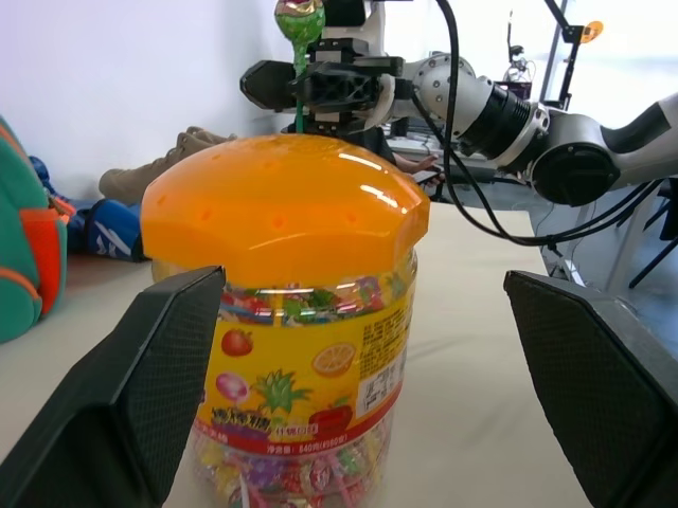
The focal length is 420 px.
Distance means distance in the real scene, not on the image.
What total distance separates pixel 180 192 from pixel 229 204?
2.6 centimetres

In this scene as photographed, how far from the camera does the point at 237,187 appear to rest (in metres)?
0.161

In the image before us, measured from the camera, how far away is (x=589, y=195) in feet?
1.170

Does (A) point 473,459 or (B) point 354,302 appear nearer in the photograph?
(B) point 354,302

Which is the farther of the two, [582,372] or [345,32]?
[345,32]

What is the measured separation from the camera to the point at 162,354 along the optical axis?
6.6 cm

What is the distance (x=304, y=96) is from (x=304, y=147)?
0.069 metres

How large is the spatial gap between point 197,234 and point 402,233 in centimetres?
8.0

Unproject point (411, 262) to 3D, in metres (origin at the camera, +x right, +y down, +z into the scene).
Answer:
(0.035, 0.004, 0.202)

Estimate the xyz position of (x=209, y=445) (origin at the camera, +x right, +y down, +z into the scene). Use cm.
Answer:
(-6.1, 9.1, 19.8)

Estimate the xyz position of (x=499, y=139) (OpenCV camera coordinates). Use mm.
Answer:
(141, -101, 364)

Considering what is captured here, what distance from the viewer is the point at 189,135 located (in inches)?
27.05

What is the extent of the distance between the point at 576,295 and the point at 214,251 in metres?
0.117

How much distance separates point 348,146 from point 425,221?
0.165 feet

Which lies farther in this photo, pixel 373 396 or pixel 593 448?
pixel 373 396

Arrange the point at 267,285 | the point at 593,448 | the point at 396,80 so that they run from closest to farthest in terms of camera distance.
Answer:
the point at 593,448, the point at 267,285, the point at 396,80

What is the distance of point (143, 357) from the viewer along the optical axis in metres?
0.061

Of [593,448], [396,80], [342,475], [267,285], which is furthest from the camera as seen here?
[396,80]

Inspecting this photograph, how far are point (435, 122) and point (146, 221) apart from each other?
27.2 cm

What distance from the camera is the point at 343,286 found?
0.167m

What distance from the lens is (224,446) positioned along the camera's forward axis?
193 mm

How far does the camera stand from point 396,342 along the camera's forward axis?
0.198 m

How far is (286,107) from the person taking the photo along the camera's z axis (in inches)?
10.24
